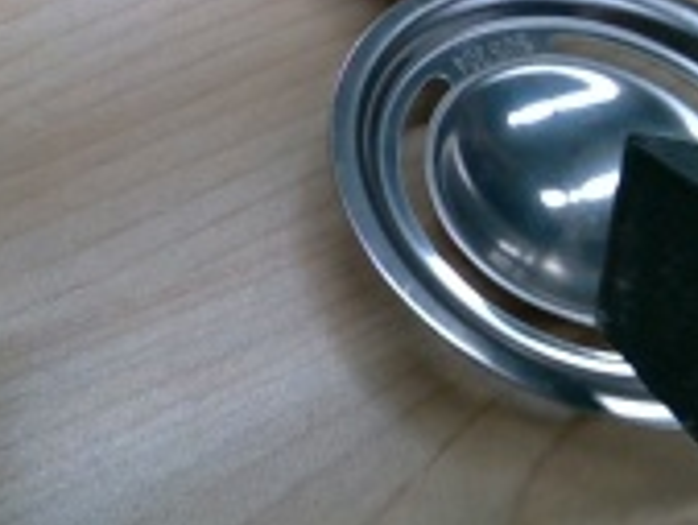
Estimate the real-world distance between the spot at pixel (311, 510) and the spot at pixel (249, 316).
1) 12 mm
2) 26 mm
2

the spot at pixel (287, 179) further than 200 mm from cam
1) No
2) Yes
1

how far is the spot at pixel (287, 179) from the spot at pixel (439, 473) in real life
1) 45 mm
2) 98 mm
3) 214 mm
1

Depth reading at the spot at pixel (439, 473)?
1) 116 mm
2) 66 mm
1

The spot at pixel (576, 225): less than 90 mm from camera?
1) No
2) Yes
1

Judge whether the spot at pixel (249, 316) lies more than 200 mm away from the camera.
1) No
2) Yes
1

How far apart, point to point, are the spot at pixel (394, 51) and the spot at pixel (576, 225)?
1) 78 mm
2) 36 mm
2

